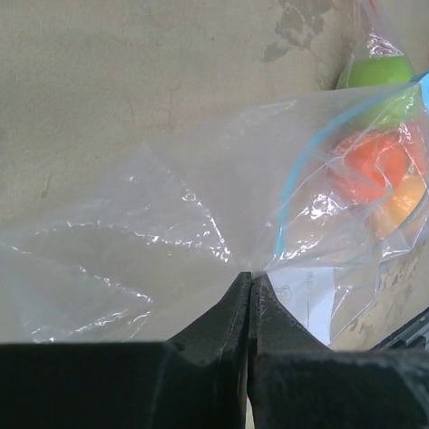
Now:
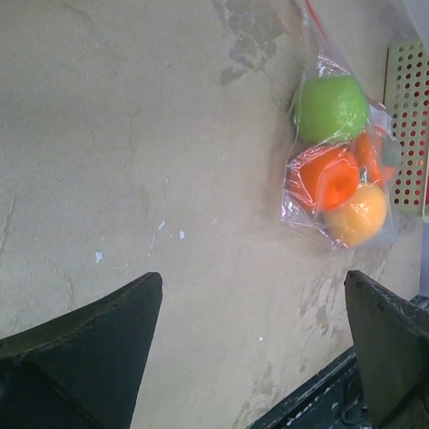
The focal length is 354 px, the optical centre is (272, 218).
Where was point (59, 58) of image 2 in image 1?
[100, 24]
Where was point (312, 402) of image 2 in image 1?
hidden
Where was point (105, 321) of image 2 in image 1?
on the gripper
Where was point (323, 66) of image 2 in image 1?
[375, 45]
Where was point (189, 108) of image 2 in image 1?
[231, 85]
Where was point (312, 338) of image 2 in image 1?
[340, 334]
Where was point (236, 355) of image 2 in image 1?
hidden
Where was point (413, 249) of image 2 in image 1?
out of view
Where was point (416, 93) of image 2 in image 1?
out of view
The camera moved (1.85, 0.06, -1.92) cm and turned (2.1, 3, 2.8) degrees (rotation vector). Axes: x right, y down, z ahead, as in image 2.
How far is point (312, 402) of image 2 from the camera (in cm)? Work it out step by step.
In image 1: hidden, so can't triangulate
Depth by eye ~ 48.8 cm
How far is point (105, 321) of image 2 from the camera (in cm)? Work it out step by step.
In image 1: it moves with the camera, so can't triangulate
Depth by eye ~ 9.5 cm
